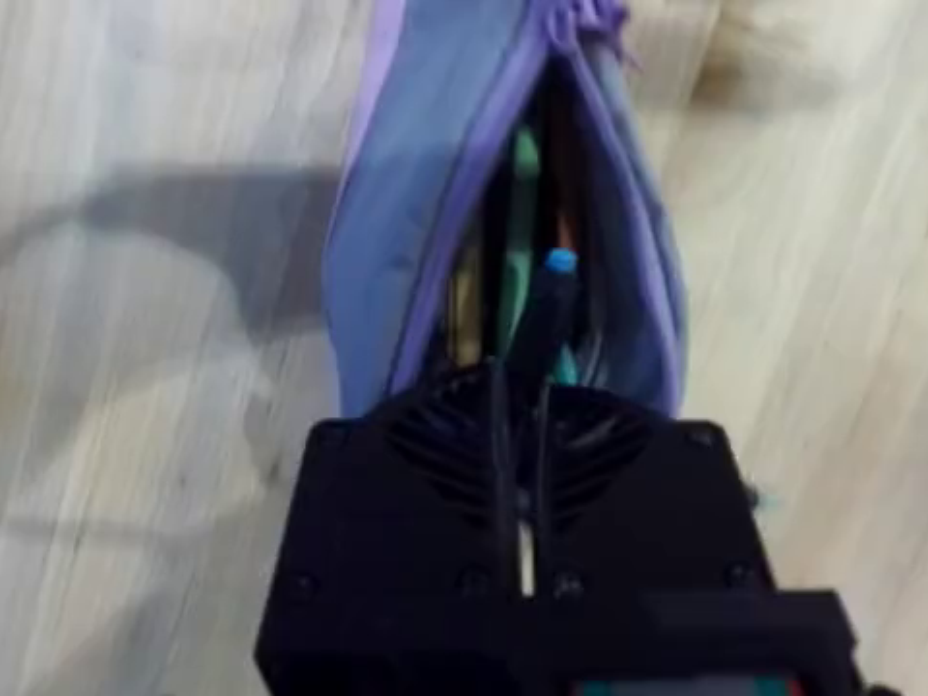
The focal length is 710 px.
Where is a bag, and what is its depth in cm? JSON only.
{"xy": [482, 66], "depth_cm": 19.2}
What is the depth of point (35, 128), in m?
0.239
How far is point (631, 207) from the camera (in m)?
0.212
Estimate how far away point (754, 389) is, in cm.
34.1
